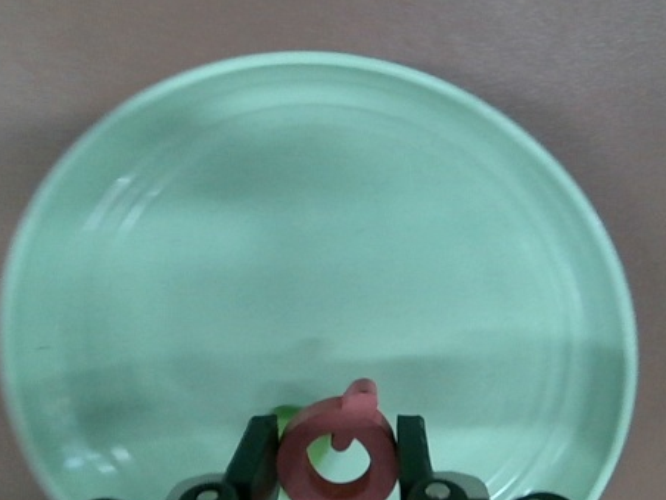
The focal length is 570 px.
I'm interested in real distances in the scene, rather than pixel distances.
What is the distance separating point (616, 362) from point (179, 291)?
0.466ft

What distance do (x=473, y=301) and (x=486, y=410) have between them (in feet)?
0.129

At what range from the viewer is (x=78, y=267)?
193 mm

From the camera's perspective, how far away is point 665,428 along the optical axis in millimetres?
193

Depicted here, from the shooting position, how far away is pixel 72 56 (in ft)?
0.612

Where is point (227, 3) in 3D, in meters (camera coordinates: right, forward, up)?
(-0.032, 0.176, 0.076)

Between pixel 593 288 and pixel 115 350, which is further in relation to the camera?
pixel 115 350

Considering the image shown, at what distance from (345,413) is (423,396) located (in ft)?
0.196

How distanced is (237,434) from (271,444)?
63mm

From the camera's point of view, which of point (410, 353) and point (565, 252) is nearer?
point (565, 252)

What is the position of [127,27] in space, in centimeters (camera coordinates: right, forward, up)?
(-6.4, 18.2, 7.0)

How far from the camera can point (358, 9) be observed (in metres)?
0.172

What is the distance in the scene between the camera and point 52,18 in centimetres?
18.4

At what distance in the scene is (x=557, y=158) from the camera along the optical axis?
17.5cm

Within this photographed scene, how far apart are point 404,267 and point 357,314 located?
0.075 ft

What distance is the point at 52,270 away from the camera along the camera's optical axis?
189 millimetres

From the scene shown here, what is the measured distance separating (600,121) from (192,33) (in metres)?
0.130

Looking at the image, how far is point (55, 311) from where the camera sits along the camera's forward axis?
195 millimetres

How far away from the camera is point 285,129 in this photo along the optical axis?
178 mm

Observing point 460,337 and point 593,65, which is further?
point 460,337

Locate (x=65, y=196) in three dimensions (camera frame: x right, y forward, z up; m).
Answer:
(-0.080, 0.176, 0.016)
